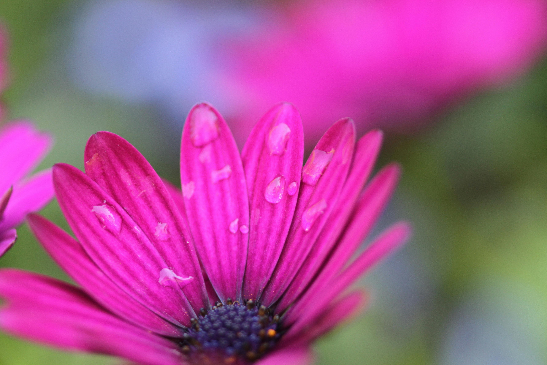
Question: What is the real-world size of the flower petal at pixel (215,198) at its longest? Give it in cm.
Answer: 2.6cm

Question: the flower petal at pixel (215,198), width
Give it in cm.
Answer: 0.8cm

